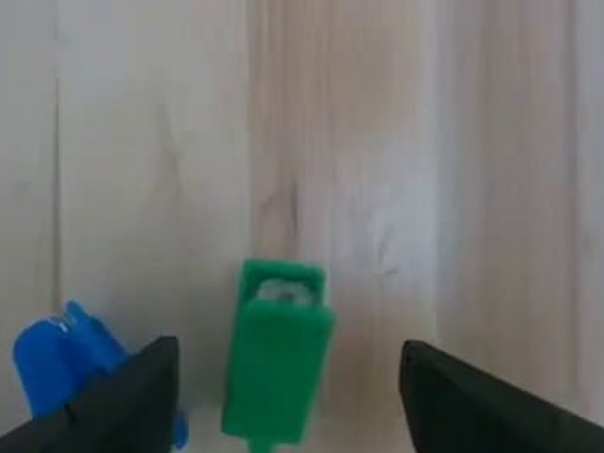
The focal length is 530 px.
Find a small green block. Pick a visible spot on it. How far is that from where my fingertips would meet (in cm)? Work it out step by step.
Where the fingertips would meet: pixel (294, 361), depth ≈ 10.9 cm
Small green block: pixel (282, 316), depth ≈ 9.6 cm
Forward = object depth - fingertip depth = 9.6 - 10.9 = -1.3 cm
Right of the fingertips ≈ -0.3 cm
Down from the fingertips ≈ -1.0 cm
Total distance = √(forward² + right² + down²) = √((-1.3)² + (-0.3)² + (-1.0)²) = 1.7 cm
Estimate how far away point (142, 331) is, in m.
0.122
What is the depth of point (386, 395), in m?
0.124
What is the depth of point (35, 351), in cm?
10.5
